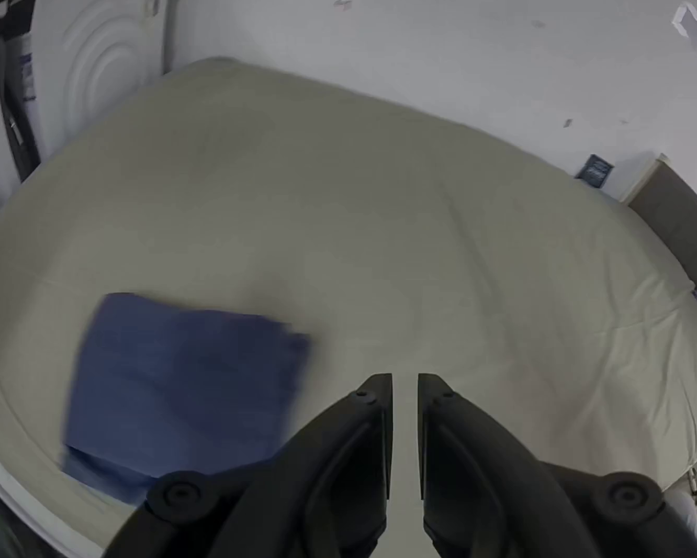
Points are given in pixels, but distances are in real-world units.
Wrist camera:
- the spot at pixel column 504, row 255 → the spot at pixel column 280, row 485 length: 0.54 meters
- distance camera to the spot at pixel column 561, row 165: 1.00 meters
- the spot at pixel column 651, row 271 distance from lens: 0.63 meters
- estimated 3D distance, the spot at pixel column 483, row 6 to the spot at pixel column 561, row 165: 0.77 meters
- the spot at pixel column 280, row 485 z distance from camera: 0.06 meters
